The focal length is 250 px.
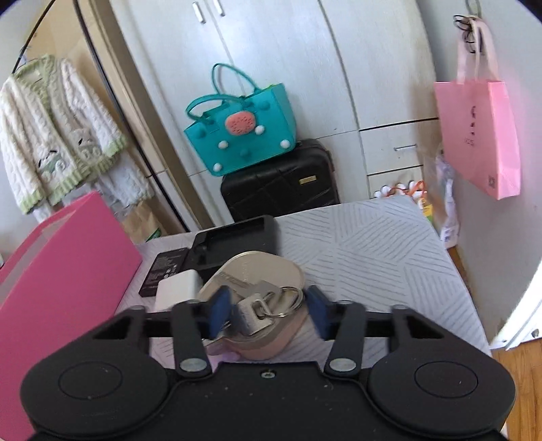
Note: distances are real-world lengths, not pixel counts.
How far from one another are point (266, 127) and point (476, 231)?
77.7cm

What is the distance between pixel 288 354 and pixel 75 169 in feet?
3.485

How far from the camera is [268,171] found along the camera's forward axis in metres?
0.744

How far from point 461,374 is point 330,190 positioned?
0.755 m

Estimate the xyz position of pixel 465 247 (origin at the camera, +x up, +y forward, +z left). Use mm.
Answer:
(-47, 752, -766)

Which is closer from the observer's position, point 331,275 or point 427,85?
point 331,275

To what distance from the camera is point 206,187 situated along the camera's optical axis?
1.060m

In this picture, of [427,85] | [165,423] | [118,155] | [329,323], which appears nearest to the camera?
[165,423]

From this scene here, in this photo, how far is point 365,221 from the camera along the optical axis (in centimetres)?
22.3

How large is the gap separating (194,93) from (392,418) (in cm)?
99.5

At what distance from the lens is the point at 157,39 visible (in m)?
0.659

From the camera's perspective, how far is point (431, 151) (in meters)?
0.807

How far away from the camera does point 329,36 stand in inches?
24.46

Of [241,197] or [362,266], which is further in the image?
[241,197]

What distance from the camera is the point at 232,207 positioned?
32.05 inches

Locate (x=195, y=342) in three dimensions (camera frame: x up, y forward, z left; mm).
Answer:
(-31, 68, 21)

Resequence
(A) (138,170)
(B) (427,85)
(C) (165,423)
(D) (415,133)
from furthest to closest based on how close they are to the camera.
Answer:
(A) (138,170) → (D) (415,133) → (B) (427,85) → (C) (165,423)

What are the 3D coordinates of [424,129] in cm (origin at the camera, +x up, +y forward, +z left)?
(41.0, 76.8, -60.8)

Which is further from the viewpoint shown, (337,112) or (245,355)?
(337,112)

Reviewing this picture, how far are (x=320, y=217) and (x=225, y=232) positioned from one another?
3.94 inches

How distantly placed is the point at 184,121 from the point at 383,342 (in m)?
0.986

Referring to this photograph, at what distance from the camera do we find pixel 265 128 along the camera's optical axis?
2.287 feet

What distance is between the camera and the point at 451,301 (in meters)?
0.133
